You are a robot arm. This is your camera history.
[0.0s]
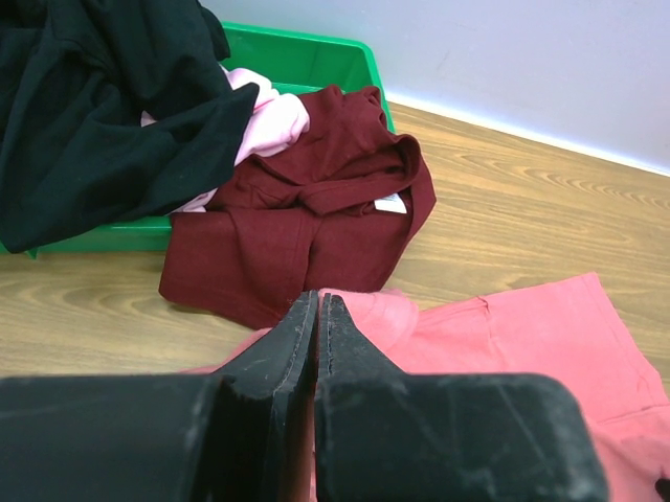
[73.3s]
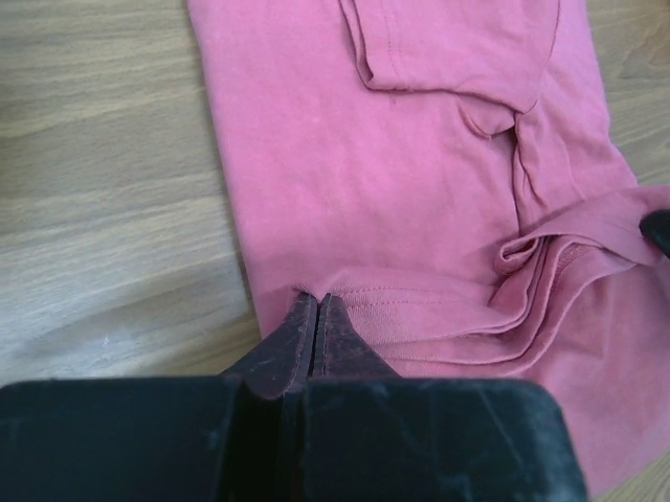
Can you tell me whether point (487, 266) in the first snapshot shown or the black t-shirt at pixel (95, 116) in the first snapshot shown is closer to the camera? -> black t-shirt at pixel (95, 116) in the first snapshot shown
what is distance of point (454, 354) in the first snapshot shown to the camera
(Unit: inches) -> 14.7
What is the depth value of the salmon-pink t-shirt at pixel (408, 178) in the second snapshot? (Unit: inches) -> 8.2
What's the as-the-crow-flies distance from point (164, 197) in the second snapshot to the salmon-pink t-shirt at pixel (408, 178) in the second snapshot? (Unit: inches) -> 4.6
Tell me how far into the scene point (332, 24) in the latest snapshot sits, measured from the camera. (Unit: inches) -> 8.0
